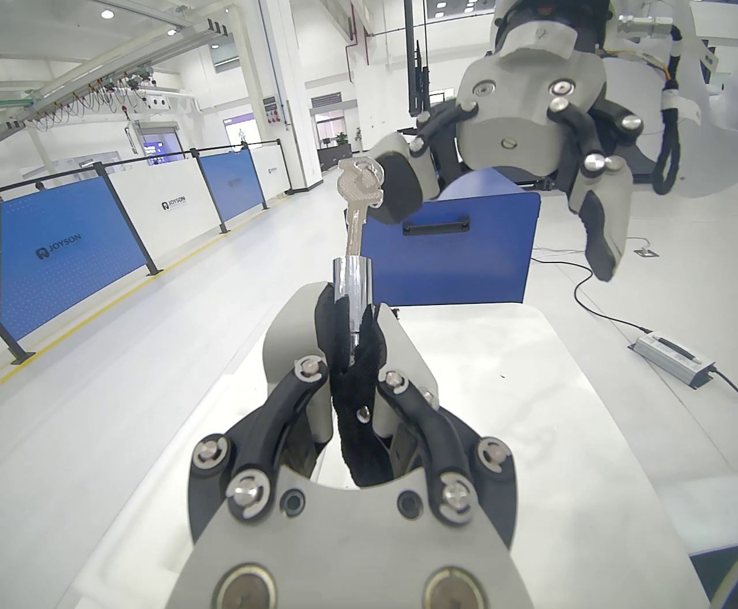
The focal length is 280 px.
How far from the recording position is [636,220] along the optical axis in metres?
2.330

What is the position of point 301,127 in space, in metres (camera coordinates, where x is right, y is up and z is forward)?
(-1.048, 3.702, 5.494)

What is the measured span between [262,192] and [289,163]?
118.7cm

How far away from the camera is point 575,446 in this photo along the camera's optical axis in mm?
319

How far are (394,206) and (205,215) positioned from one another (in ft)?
14.713

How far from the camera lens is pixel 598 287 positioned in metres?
1.603

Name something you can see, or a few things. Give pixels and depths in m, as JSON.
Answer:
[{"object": "silver key", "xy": [358, 207], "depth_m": 0.132}]

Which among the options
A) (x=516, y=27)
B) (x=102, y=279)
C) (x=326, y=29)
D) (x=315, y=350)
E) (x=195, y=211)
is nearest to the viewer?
(x=315, y=350)

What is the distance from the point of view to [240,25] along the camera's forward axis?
4021 mm

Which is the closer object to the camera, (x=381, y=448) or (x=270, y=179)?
(x=381, y=448)

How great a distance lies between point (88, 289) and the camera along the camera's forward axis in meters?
2.450

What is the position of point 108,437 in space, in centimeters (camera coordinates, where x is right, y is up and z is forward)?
(-112.8, -58.7, 119.6)

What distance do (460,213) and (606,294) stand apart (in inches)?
62.20

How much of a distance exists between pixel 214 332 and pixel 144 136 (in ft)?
17.218

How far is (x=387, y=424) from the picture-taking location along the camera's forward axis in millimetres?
88

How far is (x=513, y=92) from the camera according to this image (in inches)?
5.30

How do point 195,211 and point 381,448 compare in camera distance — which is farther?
point 195,211

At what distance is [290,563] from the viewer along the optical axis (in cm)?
5.0
